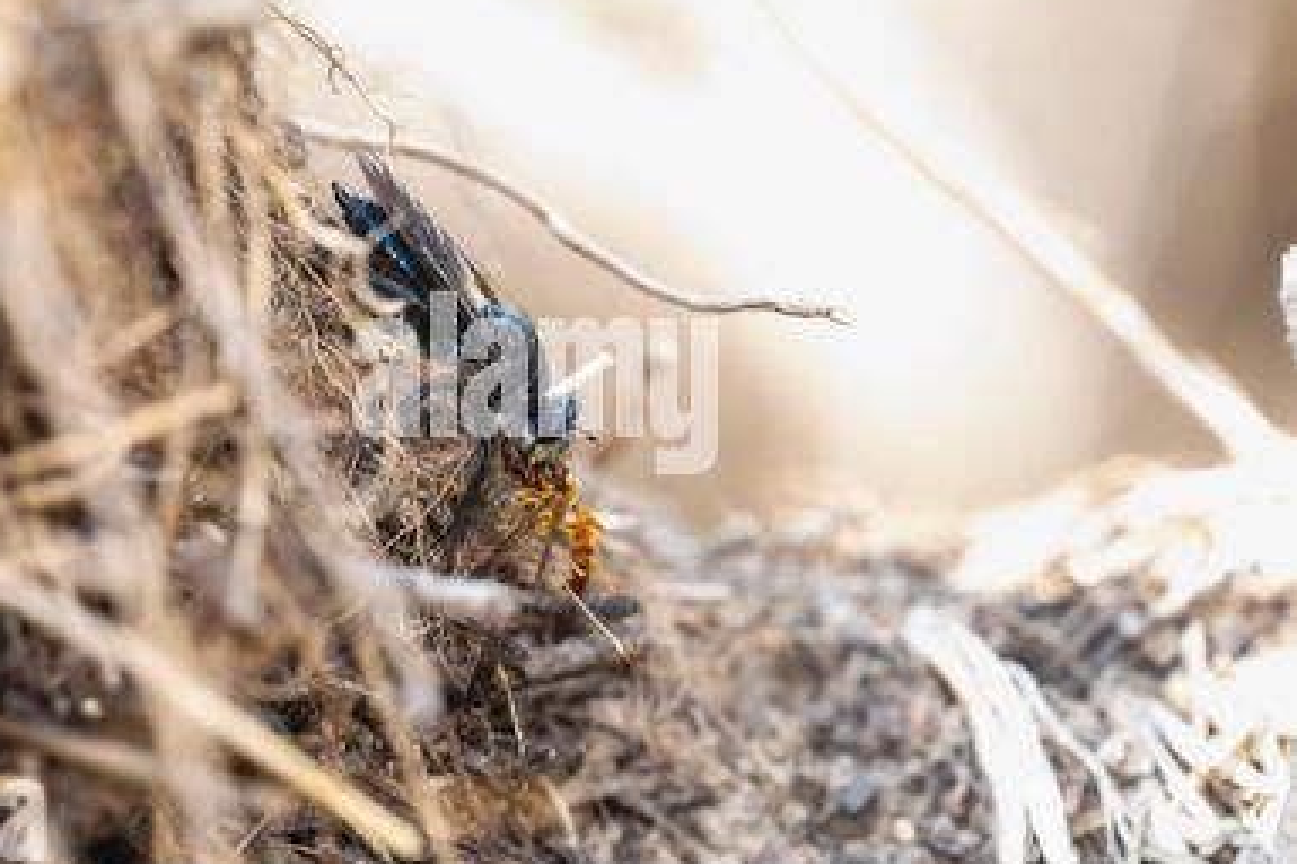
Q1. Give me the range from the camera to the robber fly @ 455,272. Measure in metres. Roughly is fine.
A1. 0.11 m

